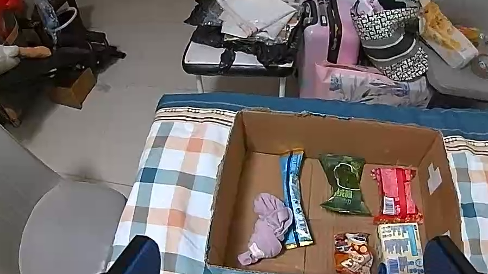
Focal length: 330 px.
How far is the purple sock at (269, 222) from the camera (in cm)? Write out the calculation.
Actual size ≈ 10.0 cm
Opposite edges: (258, 262), (277, 197)
Size in pixels = √((277 - 258)² + (262 - 197)²) = 68 px
Distance = focal length × actual size / size in pixels = 330 × 10.0 / 68 = 48.5 cm
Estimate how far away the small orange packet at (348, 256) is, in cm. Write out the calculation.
Actual size ≈ 5.5 cm
Opposite edges: (333, 256), (373, 256)
Size in pixels = 373 - 333 = 40 px
Distance = focal length × actual size / size in pixels = 330 × 5.5 / 40 = 45.4 cm
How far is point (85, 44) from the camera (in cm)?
153.3
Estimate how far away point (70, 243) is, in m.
0.73
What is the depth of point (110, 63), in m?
1.77
